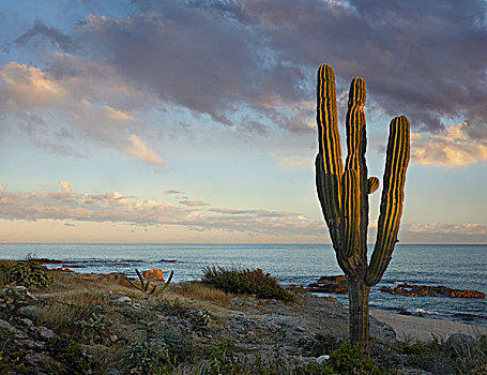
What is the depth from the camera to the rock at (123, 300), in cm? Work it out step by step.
Edge pixels: (116, 299), (132, 302)
Real size across the line of sight ≈ 38.4 cm
Size in the image = √((132 - 116)² + (302 - 299)²) = 16 px
Focal length ≈ 380 px
Distance from the camera = focal length · real size / size in the image = 380 · 38.4 / 16 = 912.0 cm
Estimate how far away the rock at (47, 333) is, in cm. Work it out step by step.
Edge pixels: (35, 328), (55, 337)
Real size across the line of sight ≈ 30.3 cm
Size in the image = √((55 - 35)² + (337 - 328)²) = 22 px
Distance from the camera = focal length · real size / size in the image = 380 · 30.3 / 22 = 523.4 cm
